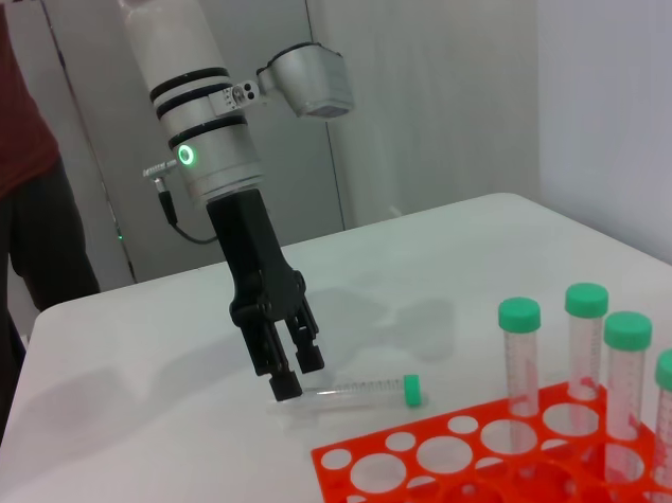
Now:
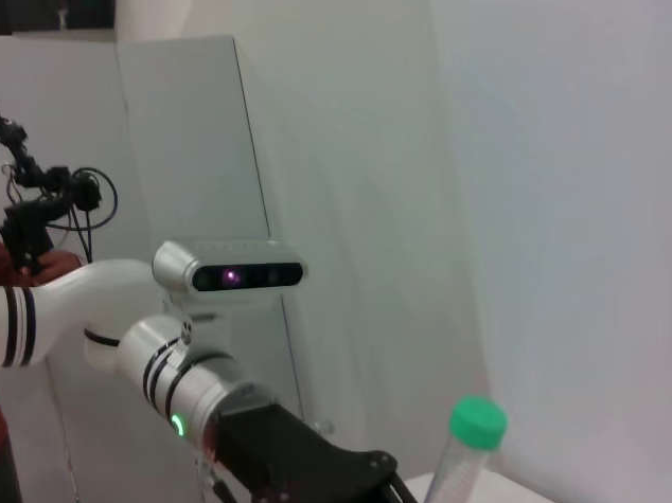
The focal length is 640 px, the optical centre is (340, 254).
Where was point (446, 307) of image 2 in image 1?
[495, 26]
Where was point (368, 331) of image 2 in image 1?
[403, 60]
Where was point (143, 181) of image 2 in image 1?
out of view
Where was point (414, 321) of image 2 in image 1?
[457, 45]
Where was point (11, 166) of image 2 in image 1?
out of view
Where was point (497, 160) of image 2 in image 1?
out of view
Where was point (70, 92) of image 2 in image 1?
out of view
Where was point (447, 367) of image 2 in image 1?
[488, 96]
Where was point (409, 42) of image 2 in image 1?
out of view
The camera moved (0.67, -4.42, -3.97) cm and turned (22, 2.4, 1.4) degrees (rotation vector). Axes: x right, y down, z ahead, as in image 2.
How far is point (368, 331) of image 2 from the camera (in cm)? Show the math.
In image 1: (403, 60)
Lens distortion: small
With the camera's turn undone = (403, 60) rotated by (-22, -2.4, -1.4) degrees = (372, 311)
Parallax in y = 311 - 331 = -20 px
Pixels from centre = 311 - 254 = 57 px
Depth = (focal length · move down - pixels from centre · move ahead) / parallax = (640 · (-4.42) - 57 · (-3.97)) / (-20) = (-2828.8 - (-226.29)) / (-20) = -2602.51 / (-20) = 130.1 cm
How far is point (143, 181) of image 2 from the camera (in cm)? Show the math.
In image 1: out of view, so can't triangulate
Estimated depth ≈ 167.6 cm
